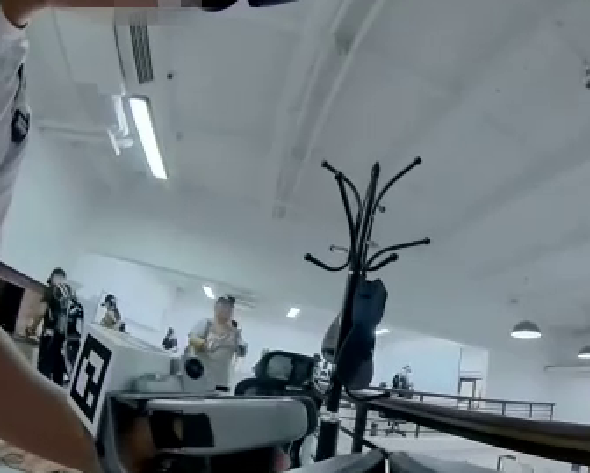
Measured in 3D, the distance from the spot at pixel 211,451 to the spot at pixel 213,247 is 5.50m.
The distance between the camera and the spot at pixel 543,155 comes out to 2.60m.
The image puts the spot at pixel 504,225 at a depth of 3.70m.
